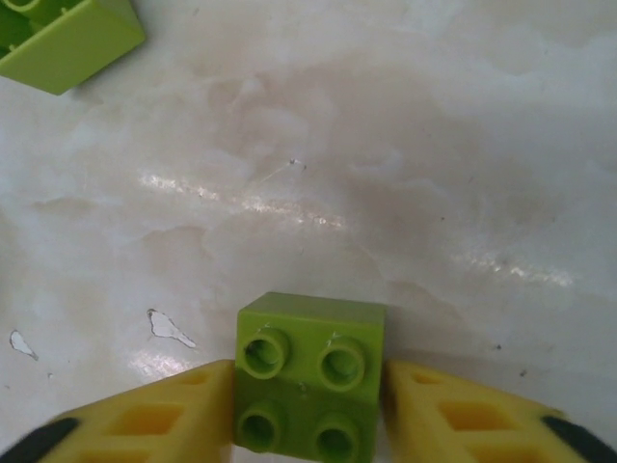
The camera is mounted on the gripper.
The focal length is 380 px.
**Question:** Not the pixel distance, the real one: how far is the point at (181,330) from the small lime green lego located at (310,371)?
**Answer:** 4.6 cm or so.

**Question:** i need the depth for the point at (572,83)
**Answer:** About 8.4 cm from the camera.

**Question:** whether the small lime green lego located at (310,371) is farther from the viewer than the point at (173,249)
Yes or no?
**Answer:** no

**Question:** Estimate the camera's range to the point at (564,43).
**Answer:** Roughly 8.4 cm from the viewpoint.

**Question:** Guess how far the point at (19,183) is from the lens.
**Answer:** It's 11.7 cm away.

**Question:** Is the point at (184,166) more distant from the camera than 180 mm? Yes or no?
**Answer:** no

